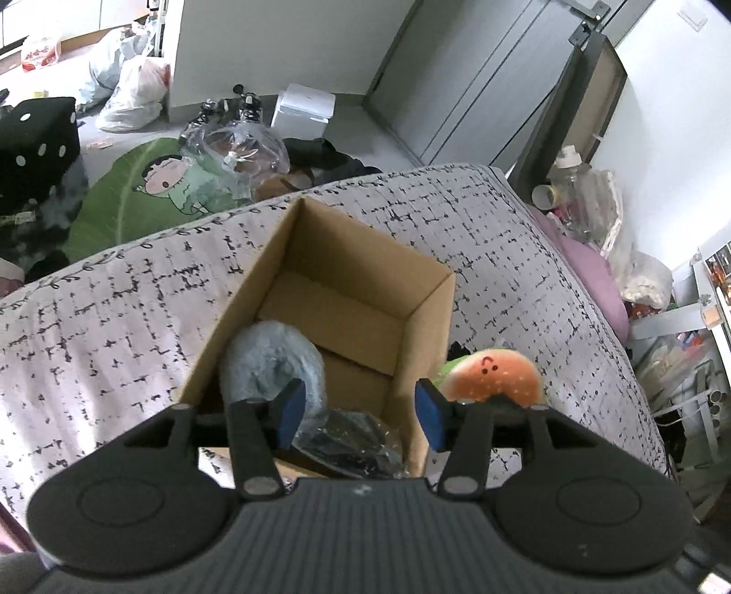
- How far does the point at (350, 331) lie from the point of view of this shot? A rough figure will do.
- 329 mm.
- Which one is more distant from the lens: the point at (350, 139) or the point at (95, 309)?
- The point at (350, 139).
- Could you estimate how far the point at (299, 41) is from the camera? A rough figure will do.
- 975 mm.
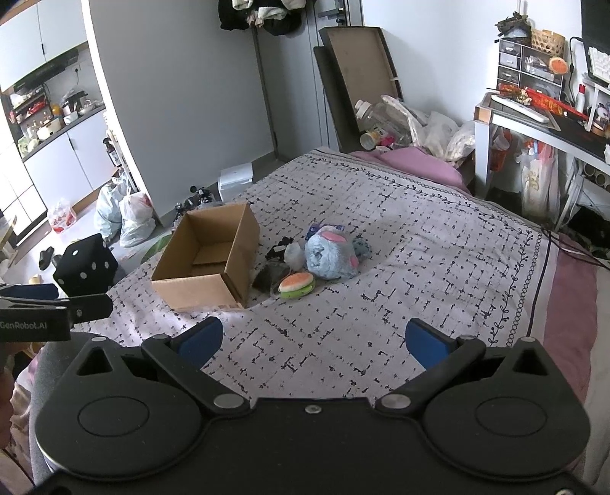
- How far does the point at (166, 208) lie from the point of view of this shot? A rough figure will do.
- 1501 mm.
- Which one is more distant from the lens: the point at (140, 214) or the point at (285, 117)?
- The point at (285, 117).
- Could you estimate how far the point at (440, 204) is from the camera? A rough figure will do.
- 606 mm.
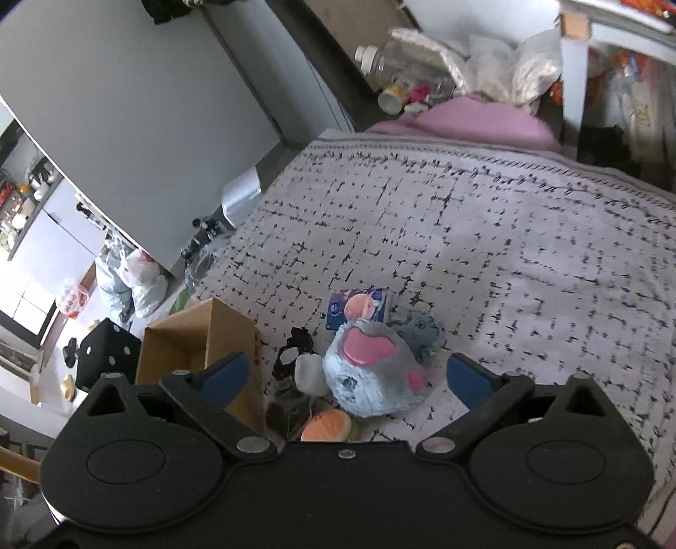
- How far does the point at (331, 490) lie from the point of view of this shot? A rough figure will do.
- 45 mm.
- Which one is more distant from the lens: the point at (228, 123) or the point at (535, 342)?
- The point at (228, 123).
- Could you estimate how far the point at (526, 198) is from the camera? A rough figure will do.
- 354 mm.
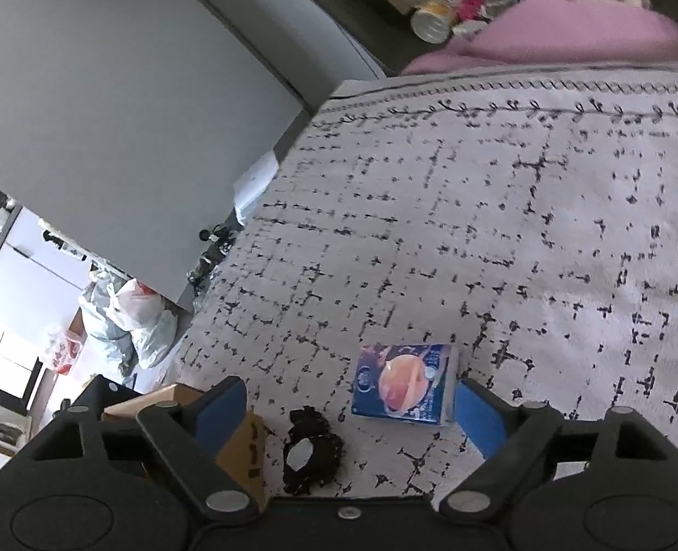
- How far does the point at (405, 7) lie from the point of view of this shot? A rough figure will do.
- 521 mm.
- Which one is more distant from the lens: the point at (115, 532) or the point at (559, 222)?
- The point at (559, 222).
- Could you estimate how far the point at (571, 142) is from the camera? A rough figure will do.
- 275 mm.
